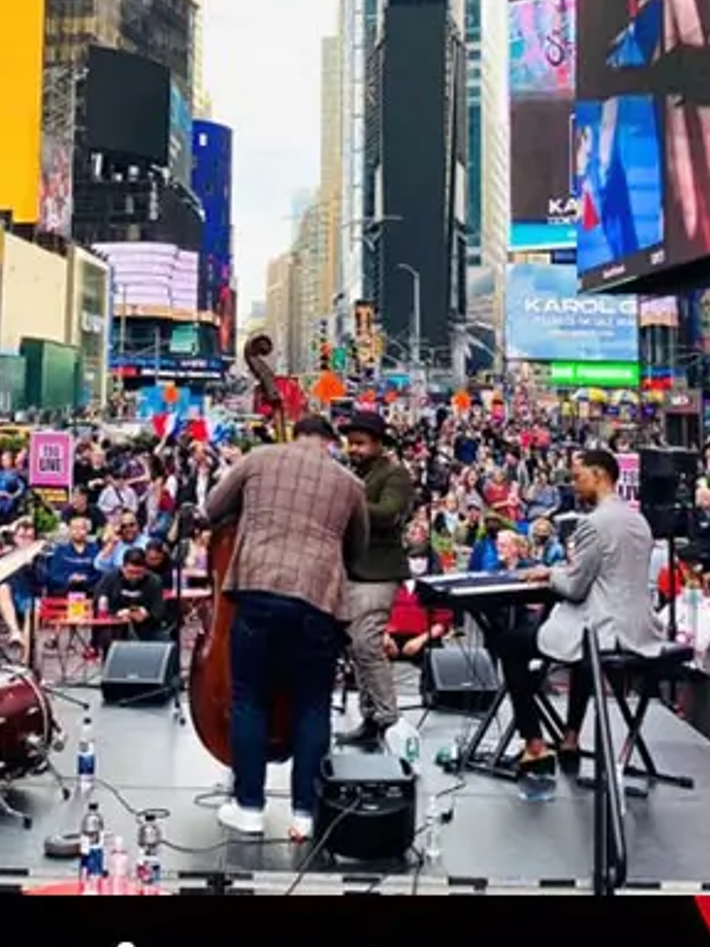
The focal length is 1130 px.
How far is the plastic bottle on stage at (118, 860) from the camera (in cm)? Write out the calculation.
Endpoints: (120, 835), (120, 893)
True size ≈ 23.0 cm
Size in pixels = 893 − 835 = 58 px
Distance = focal length × true size / size in pixels = 1130 × 23.0 / 58 = 448.1 cm
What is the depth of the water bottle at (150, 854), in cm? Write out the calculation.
Endpoints: (149, 811), (149, 887)
True size ≈ 34.4 cm
Size in pixels = 887 − 811 = 76 px
Distance = focal length × true size / size in pixels = 1130 × 34.4 / 76 = 511.5 cm
